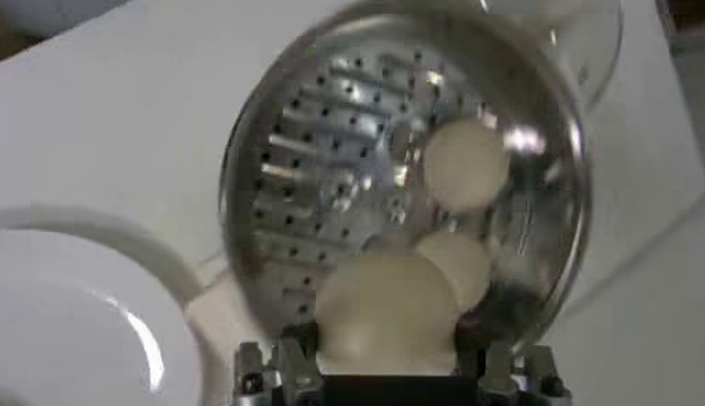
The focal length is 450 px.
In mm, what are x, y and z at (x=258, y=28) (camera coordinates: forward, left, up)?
(493, 99, 185)

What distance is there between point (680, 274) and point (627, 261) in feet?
0.251

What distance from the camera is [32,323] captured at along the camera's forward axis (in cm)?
44.1

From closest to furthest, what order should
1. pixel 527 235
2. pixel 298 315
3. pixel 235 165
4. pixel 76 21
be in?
1. pixel 235 165
2. pixel 298 315
3. pixel 527 235
4. pixel 76 21

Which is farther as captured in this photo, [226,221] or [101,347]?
[101,347]

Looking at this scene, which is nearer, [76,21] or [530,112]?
[530,112]

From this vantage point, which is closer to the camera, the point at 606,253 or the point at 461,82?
the point at 461,82

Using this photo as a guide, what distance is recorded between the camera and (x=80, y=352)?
45.5 centimetres

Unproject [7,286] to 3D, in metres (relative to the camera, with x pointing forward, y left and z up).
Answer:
(0.432, 0.328, -0.080)

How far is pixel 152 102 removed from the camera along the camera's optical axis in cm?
46.6

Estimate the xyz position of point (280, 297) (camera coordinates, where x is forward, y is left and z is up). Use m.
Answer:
(0.370, 0.059, -0.078)

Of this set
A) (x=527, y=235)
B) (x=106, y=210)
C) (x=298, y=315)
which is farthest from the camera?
(x=106, y=210)

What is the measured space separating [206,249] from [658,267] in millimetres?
618

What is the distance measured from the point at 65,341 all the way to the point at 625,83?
0.768 m

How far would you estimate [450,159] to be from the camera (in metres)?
0.368

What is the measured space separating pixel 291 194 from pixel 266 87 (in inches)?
4.08

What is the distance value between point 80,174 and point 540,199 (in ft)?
1.449

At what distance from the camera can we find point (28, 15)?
828 millimetres

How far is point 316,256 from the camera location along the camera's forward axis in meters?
0.375

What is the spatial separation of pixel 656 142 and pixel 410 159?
0.491 m

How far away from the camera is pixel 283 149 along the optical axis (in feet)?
1.185

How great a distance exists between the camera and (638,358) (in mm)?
515

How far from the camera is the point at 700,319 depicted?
0.518 metres
